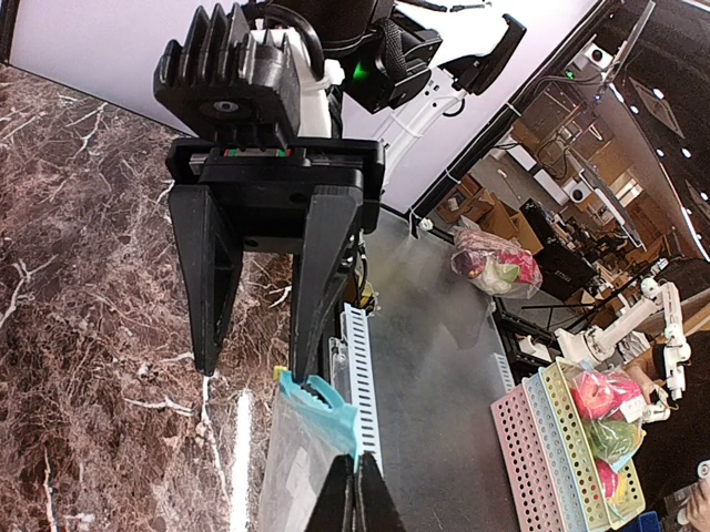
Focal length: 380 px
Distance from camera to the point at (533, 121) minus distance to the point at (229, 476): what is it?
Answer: By about 0.368 meters.
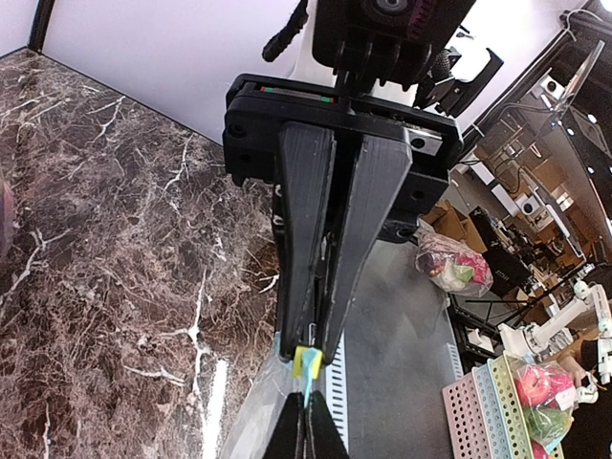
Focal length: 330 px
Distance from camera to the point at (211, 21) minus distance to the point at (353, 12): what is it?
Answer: By about 0.479 meters.
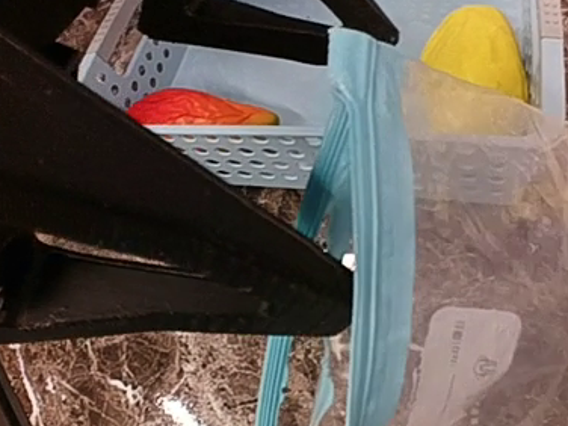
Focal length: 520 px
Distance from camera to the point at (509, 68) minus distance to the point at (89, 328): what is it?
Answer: By about 0.166 meters.
